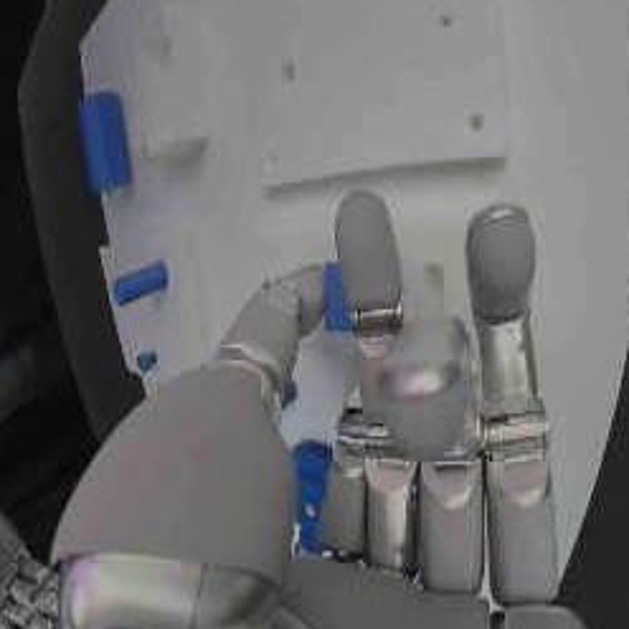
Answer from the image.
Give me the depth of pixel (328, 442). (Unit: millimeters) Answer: 199 mm
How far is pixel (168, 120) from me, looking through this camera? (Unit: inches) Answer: 6.8 in
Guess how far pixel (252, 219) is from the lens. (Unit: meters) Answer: 0.186 m
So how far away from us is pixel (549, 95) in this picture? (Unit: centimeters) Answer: 9.6 cm
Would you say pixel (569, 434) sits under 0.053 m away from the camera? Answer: no
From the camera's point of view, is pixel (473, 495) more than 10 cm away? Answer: no
